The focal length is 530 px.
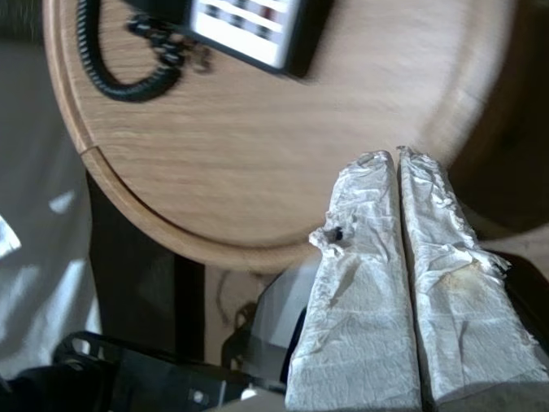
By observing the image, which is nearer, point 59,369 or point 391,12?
point 391,12

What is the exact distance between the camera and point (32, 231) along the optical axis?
0.814m

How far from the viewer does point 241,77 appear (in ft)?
1.196

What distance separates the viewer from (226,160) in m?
0.385

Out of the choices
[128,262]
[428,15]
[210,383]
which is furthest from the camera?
[128,262]

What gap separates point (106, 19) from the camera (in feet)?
1.447

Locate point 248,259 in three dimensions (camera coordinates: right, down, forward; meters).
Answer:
(-0.017, 0.039, 0.383)

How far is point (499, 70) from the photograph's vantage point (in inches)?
10.39

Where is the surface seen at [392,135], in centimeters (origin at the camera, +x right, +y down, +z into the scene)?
(7.1, -4.2, 30.4)

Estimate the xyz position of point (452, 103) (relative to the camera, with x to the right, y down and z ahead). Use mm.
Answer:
(99, -57, 278)

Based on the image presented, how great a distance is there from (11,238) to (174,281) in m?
0.391

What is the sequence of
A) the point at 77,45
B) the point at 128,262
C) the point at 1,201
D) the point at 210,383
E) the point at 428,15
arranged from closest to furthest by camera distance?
the point at 428,15
the point at 77,45
the point at 210,383
the point at 1,201
the point at 128,262

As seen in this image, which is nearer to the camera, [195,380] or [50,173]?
[195,380]

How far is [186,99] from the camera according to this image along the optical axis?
40.0 cm

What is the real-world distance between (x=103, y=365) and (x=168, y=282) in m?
0.377

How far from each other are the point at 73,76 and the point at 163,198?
5.42 inches

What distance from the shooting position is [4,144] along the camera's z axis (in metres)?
0.773

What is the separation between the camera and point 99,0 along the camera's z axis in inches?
17.37

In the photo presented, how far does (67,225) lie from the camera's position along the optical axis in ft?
2.843

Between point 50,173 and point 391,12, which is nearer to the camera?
point 391,12

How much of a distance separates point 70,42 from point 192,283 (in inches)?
28.82

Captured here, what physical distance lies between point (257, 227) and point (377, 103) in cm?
12.6

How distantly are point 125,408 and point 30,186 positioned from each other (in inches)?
13.69
